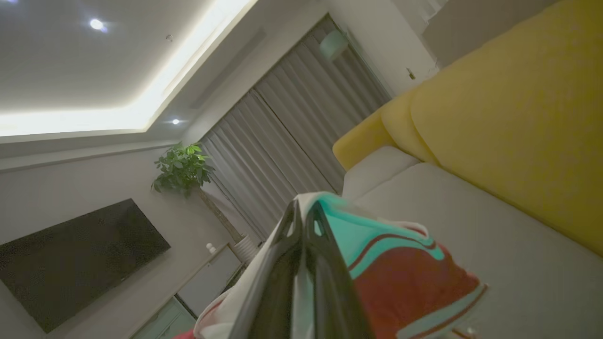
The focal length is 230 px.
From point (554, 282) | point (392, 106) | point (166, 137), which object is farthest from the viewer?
point (166, 137)

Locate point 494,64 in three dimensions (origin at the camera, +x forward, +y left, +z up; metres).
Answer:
(0.434, -0.372, 0.241)

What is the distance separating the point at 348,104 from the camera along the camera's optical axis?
10.656 ft

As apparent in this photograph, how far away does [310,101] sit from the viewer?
334.5 cm

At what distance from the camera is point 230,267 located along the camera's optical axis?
9.241 feet

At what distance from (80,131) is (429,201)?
3068 mm

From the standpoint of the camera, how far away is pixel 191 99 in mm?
3204

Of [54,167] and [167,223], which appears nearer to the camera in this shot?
[54,167]

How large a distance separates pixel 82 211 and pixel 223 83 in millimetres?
2374

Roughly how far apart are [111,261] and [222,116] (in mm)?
2389

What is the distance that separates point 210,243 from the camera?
307.7cm

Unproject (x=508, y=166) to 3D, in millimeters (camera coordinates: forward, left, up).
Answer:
(537, -490, 51)

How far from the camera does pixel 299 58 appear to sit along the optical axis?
3.24 m

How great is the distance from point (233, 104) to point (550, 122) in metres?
3.65

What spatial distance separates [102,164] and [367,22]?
3.12m

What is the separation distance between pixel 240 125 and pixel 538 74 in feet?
12.01

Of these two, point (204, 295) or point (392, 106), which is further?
point (204, 295)

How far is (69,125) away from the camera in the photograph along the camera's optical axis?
2.19 m

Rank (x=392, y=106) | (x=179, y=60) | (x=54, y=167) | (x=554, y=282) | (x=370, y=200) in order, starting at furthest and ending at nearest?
(x=179, y=60) > (x=54, y=167) > (x=392, y=106) > (x=370, y=200) > (x=554, y=282)

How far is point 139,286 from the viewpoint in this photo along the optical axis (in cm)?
217.6

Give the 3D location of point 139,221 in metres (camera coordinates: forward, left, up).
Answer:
(2.497, 1.771, -0.366)

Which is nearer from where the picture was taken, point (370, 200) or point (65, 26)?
point (370, 200)

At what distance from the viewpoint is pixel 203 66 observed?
108.10 inches
